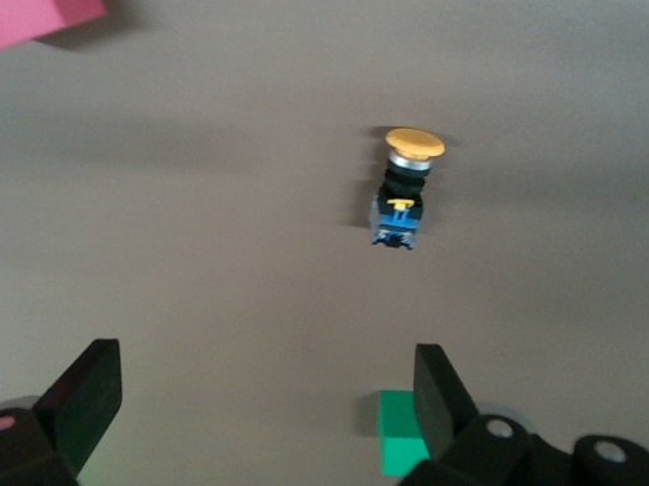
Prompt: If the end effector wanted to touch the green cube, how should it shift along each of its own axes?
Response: 9.7 centimeters right, then 18.1 centimeters down, then 23.8 centimeters forward.

